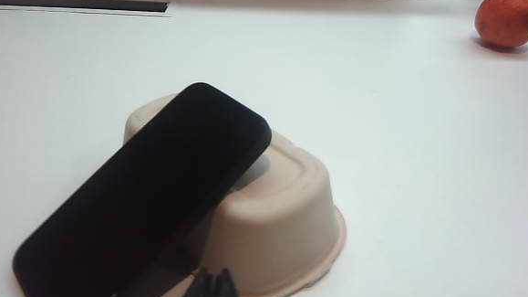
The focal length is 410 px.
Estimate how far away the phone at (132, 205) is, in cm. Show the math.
True size ≈ 8.5 cm
Opposite edges: (98, 170), (193, 269)
Size in the image = √((193 − 98)² + (269 − 170)²) = 137 px
Depth = focal length × true size ÷ size in the image = 410 × 8.5 ÷ 137 = 25.4 cm
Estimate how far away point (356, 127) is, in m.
0.398
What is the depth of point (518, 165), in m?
0.359
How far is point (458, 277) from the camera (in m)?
0.260
